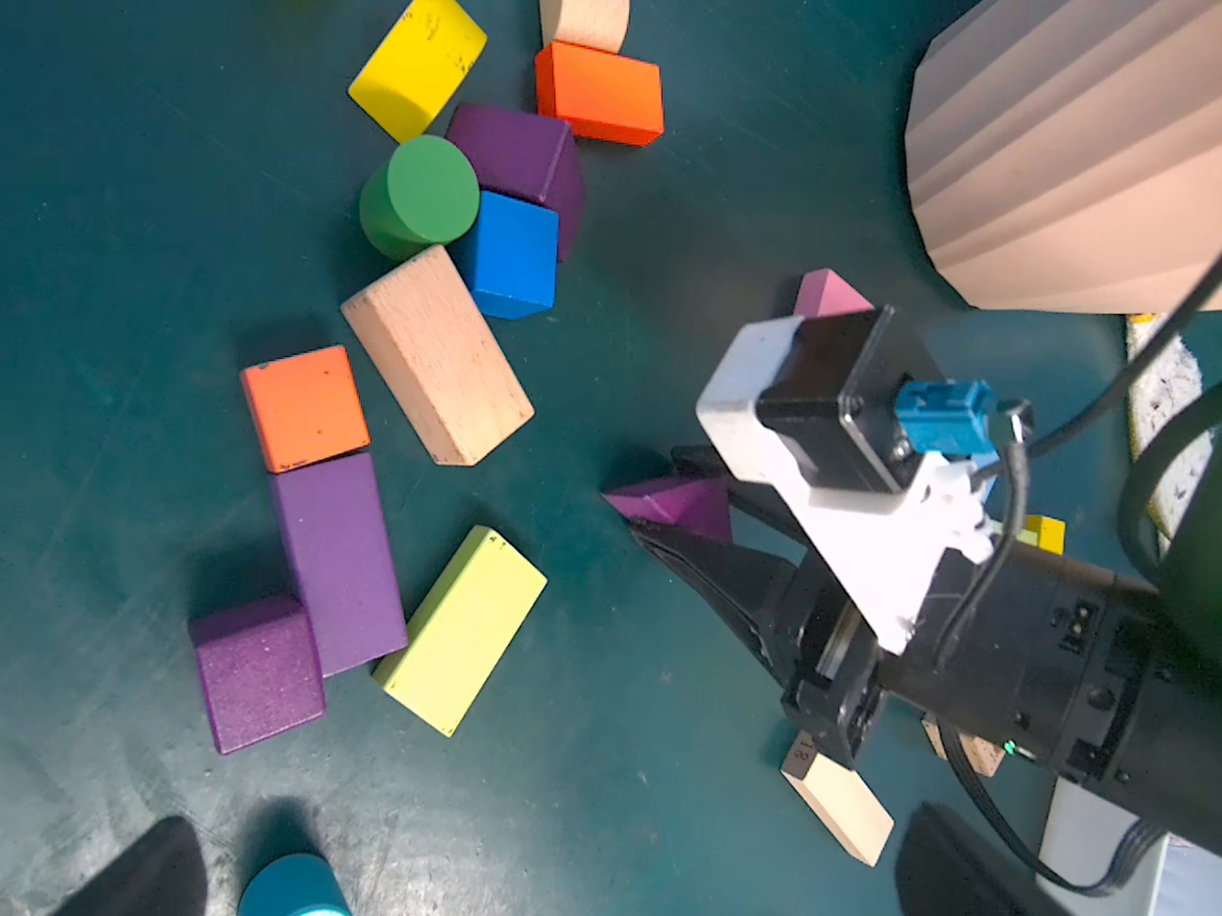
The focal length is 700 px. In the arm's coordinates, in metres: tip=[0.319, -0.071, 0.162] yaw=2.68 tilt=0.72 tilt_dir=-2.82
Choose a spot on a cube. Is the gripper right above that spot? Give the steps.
Cube: pixel (257, 670)
Going straight down, the gripper lands at: (318, 628)
Offset right in the image ≈ -0.017 m
Offset up in the image ≈ -0.008 m
Image right, in the arm's axes = (cos(yaw), sin(yaw)) = (cos(2.68), sin(2.68)) = (-0.895, 0.445)
Image up, in the arm's axes = (-sin(yaw), cos(yaw)) = (-0.445, -0.895)
Move = offset right × image right + offset up × image up = -0.017 × (-0.895, 0.445) + (-0.008) × (-0.445, -0.895) = (0.019, 0.000) m
Target = tip + move = (0.319, -0.071) + (0.019, 0.000) = (0.338, -0.071) m
Distance to move = √(0.019² + 0.000²) = 0.019 m
Lined up (within 0.02 m)? 0.019 < 0.02, so yes
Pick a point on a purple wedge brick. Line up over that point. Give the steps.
Purple wedge brick: pixel (675, 503)
Going straight down, the gripper lands at: (318, 628)
Offset right in the image ≈ 0.132 m
Offset up in the image ≈ 0.027 m
Image right, in the arm's axes = (cos(yaw), sin(yaw)) = (cos(2.68), sin(2.68)) = (-0.895, 0.445)
Image up, in the arm's axes = (-sin(yaw), cos(yaw)) = (-0.445, -0.895)
Move = offset right × image right + offset up × image up = 0.132 × (-0.895, 0.445) + 0.027 × (-0.445, -0.895) = (-0.130, 0.035) m
Target = tip + move = (0.319, -0.071) + (-0.130, 0.035) = (0.189, -0.036) m
Distance to move = √((-0.130)² + 0.035²) = 0.135 m
Already lined up (within 0.02 m)? 0.135 ≥ 0.02, so no
